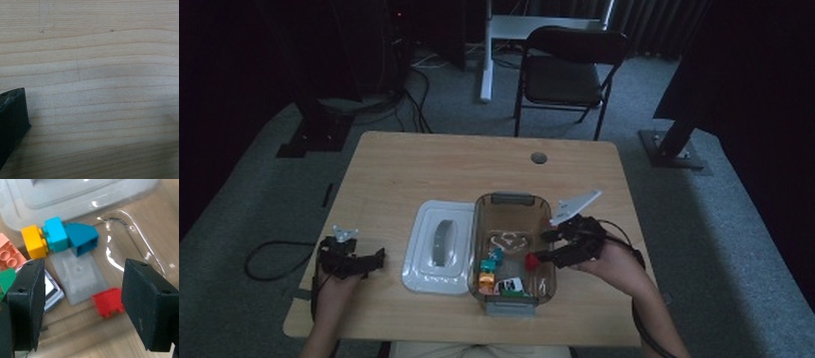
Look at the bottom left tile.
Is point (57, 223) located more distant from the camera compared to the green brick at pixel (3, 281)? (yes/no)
Yes
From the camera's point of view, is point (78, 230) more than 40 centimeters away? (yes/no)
No
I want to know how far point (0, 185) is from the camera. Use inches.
11.6 inches from the camera.
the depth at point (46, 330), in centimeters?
It's roughly 23.6 centimeters from the lens.
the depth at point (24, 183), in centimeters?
Estimated at 29.5 centimeters.
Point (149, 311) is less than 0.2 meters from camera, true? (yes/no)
Yes
